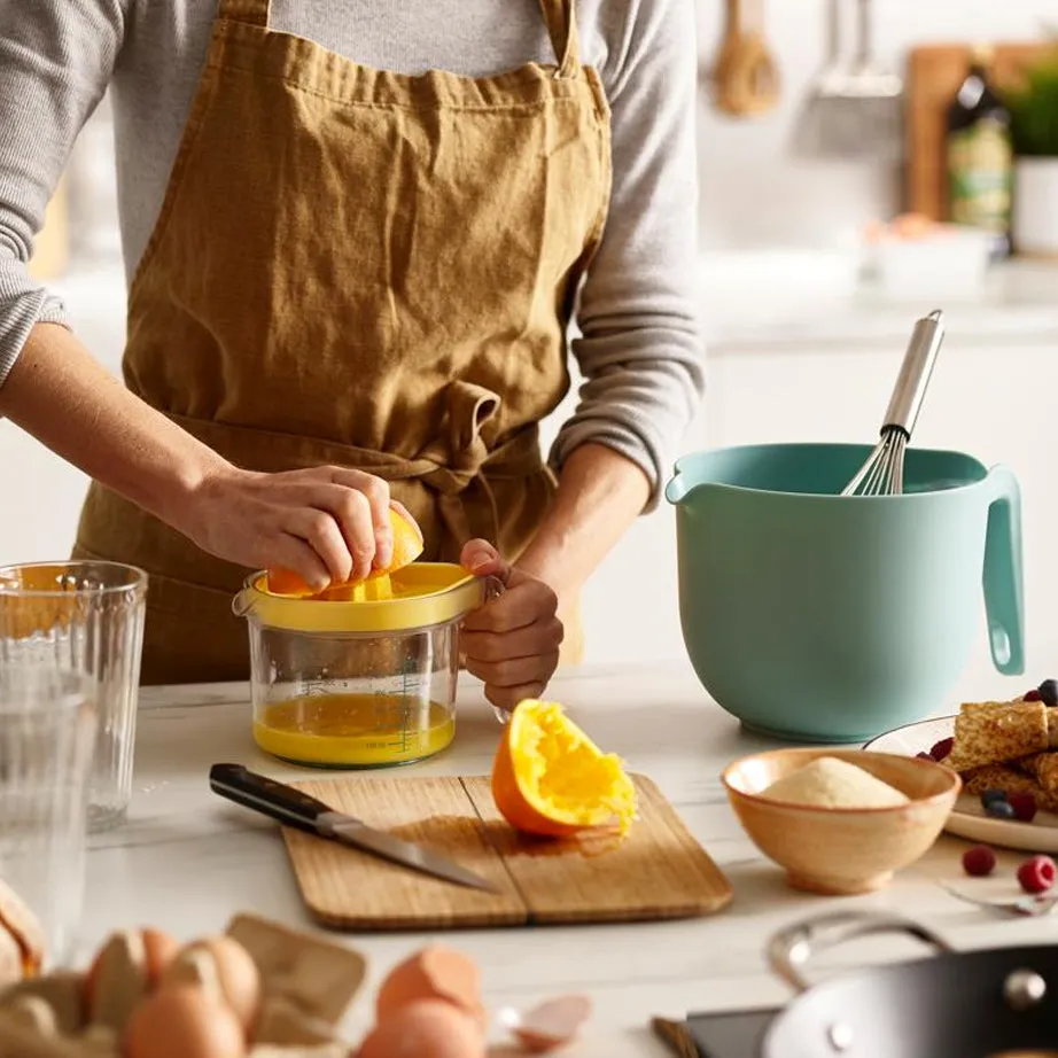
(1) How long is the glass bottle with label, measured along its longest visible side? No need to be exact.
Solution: 0.3 metres
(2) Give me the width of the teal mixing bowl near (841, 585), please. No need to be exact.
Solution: 0.2 metres
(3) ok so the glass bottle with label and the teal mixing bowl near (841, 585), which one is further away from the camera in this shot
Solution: The glass bottle with label
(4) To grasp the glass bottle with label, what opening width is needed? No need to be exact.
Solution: 0.1 metres
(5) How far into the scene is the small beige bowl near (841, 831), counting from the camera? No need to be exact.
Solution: 1.6 metres
